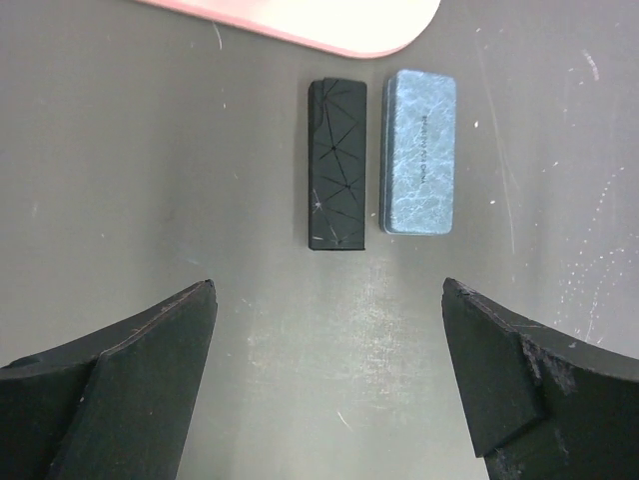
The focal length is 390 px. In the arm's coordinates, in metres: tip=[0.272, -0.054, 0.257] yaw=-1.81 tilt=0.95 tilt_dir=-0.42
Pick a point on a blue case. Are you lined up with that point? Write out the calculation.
Blue case: at (419, 152)
Where the gripper would land, going straight down: (270, 272)
Offset right in the picture ≈ 0.142 m
Offset up in the picture ≈ 0.118 m
Picture right, in the arm's axes = (cos(yaw), sin(yaw)) = (cos(-1.81), sin(-1.81)) = (-0.237, -0.972)
Picture up, in the arm's axes = (-sin(yaw), cos(yaw)) = (0.972, -0.237)
Move = offset right * picture right + offset up * picture up = 0.142 * (-0.237, -0.972) + 0.118 * (0.972, -0.237) = (0.081, -0.166) m
New position = tip + move = (0.272, -0.054) + (0.081, -0.166) = (0.353, -0.220) m
Distance to move = sqrt(0.081^2 + (-0.166)^2) = 0.185 m
Lined up (within 0.02 m)? 0.185 >= 0.02, so no
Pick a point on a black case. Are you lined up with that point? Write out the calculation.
Black case: at (336, 163)
Where the gripper would land, going straight down: (270, 272)
Offset right in the picture ≈ 0.058 m
Offset up in the picture ≈ 0.103 m
Picture right, in the arm's axes = (cos(yaw), sin(yaw)) = (cos(-1.81), sin(-1.81)) = (-0.237, -0.972)
Picture up, in the arm's axes = (-sin(yaw), cos(yaw)) = (0.972, -0.237)
Move = offset right * picture right + offset up * picture up = 0.058 * (-0.237, -0.972) + 0.103 * (0.972, -0.237) = (0.086, -0.081) m
New position = tip + move = (0.272, -0.054) + (0.086, -0.081) = (0.358, -0.135) m
Distance to move = sqrt(0.086^2 + (-0.081)^2) = 0.118 m
Lined up (within 0.02 m)? 0.118 >= 0.02, so no
